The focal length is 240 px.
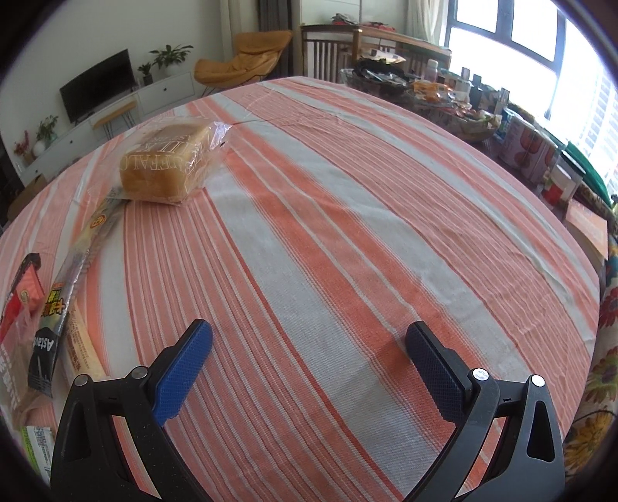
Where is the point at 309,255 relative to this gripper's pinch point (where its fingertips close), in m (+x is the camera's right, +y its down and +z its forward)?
(0.001, -0.037, 0.011)

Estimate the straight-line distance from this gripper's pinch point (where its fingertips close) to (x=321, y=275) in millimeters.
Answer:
27

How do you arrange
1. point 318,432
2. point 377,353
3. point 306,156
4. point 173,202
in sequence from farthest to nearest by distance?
point 306,156 → point 173,202 → point 377,353 → point 318,432

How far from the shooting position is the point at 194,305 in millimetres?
121

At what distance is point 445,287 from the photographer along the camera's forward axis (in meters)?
0.124

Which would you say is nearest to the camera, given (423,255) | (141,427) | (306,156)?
(141,427)

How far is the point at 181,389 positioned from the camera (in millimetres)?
72

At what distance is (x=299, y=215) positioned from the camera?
16.0 centimetres

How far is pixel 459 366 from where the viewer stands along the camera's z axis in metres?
0.066

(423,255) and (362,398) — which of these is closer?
(362,398)

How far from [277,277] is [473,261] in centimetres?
13.1

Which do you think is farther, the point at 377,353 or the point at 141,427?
the point at 377,353

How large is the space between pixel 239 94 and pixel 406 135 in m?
0.319

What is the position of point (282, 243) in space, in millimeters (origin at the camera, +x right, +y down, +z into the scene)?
(-15, -7, 146)

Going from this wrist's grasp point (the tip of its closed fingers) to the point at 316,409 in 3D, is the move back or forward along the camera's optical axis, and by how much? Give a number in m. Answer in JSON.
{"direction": "back", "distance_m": 0.039}

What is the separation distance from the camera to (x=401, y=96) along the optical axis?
478 millimetres

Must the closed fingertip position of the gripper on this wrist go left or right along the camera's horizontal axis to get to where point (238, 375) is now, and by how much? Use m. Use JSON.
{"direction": "left", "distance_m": 0.033}

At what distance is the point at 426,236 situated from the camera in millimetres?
147

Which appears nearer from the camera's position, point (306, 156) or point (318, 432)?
point (318, 432)

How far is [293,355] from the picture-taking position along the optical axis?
0.347 ft

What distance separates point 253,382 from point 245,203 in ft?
0.400

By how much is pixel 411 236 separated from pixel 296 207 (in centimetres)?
8.1

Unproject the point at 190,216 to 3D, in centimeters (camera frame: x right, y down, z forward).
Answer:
(-8.7, -3.0, 16.3)

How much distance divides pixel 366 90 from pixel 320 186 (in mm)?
529

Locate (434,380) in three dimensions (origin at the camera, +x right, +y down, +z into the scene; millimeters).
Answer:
(50, 49, 74)

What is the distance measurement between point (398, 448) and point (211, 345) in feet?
0.341

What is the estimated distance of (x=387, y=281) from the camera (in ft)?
0.420
